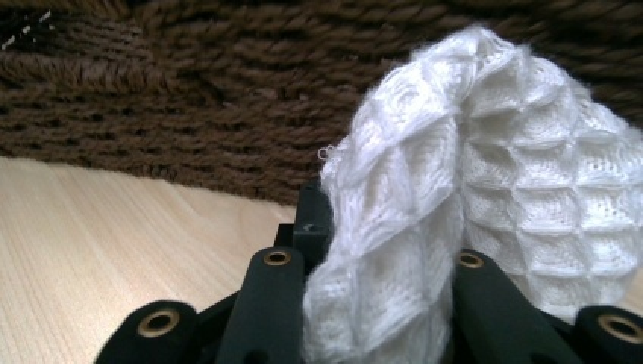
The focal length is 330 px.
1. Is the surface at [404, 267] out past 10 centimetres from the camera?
No.
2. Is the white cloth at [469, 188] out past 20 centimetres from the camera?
No.
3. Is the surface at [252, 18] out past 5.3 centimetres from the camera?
Yes.
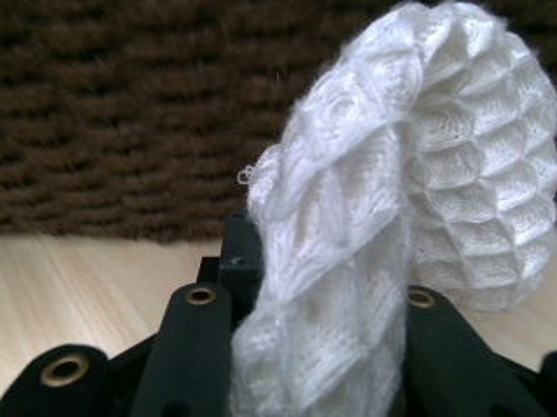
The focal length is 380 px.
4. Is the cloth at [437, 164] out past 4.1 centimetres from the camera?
Yes.
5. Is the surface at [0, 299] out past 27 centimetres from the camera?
No.
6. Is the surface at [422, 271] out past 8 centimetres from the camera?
Yes.
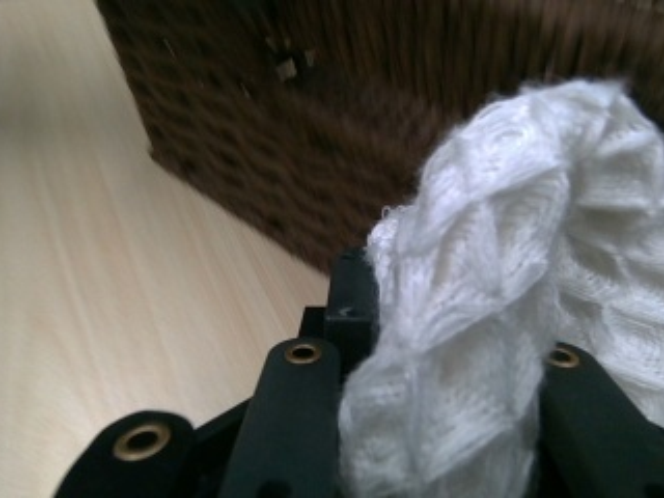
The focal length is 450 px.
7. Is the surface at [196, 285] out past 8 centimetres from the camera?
Yes.
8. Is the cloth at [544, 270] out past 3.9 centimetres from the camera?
Yes.
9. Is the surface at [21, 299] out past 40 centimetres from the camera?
No.
